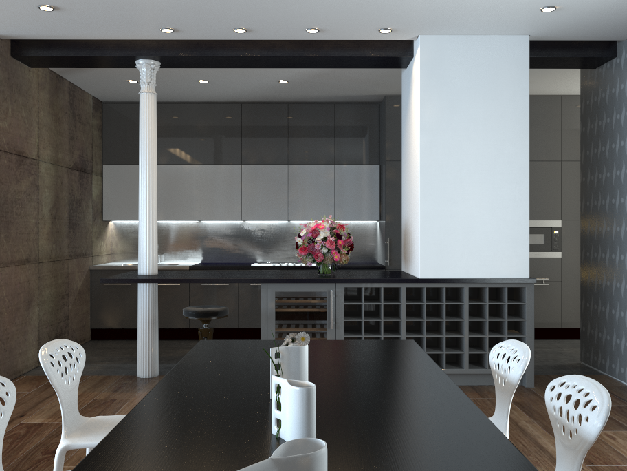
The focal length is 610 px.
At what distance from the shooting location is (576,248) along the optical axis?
7.45 metres

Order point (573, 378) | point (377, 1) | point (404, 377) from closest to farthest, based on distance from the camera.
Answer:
point (573, 378) → point (404, 377) → point (377, 1)

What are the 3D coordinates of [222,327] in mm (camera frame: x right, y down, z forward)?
(-1109, 1117, 7429)

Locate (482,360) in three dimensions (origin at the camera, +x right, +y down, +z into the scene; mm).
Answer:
(1486, 1098, 5383)

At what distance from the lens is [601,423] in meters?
1.88

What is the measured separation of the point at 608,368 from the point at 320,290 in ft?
9.15

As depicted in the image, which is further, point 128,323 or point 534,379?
point 128,323

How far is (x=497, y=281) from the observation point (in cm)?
518

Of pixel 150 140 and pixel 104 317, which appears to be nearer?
pixel 150 140

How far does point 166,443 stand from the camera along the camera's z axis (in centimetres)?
176

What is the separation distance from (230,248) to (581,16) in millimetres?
5090

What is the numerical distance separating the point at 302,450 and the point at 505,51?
4.65m

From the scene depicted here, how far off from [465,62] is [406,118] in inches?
33.9

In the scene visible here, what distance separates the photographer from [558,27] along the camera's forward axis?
16.3 ft

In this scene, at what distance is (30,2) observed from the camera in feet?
14.5

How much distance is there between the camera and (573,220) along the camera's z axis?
745 centimetres

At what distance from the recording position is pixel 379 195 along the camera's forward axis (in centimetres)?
785

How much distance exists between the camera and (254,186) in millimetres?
7832

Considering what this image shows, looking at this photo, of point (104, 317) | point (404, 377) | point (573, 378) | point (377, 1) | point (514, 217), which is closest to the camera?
point (573, 378)

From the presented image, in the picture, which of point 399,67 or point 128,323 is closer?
point 399,67

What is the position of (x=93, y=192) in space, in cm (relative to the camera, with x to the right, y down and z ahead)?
(-272, -53, 751)

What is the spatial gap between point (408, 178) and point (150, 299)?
2640mm

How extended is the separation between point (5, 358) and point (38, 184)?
1707 mm
